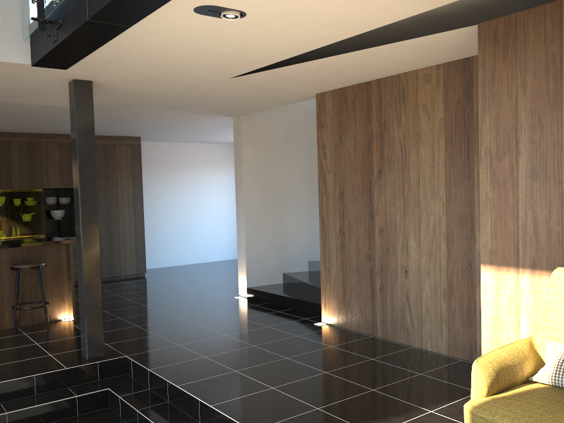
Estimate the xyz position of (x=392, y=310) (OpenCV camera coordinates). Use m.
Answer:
(1.13, 1.01, 5.71)

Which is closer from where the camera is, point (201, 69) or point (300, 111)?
point (201, 69)

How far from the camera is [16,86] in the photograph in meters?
5.60

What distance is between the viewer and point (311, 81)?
5.75 m

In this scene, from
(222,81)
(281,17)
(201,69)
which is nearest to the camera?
(281,17)

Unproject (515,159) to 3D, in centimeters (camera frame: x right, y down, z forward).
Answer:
(154, -34, 367)

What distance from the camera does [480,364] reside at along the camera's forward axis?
2.88 meters

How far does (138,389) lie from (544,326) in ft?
11.5

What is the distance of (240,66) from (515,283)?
9.57 ft

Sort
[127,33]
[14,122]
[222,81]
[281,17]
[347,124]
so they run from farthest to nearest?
[14,122]
[347,124]
[222,81]
[127,33]
[281,17]

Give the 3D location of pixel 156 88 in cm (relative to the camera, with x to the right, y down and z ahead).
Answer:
(-131, -129, 590)

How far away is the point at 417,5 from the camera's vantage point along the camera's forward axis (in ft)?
11.3

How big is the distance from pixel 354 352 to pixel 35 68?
386 cm

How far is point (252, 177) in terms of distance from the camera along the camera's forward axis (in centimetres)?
833

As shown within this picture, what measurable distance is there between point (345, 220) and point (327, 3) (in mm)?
3185

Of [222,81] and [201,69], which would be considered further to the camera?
[222,81]

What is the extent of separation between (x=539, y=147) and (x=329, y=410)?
2.29m

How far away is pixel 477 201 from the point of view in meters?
4.84

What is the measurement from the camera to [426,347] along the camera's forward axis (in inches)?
211

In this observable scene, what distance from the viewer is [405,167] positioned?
5489mm

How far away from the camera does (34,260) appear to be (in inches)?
276

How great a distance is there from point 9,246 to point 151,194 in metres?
5.28

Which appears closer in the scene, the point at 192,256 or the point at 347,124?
the point at 347,124
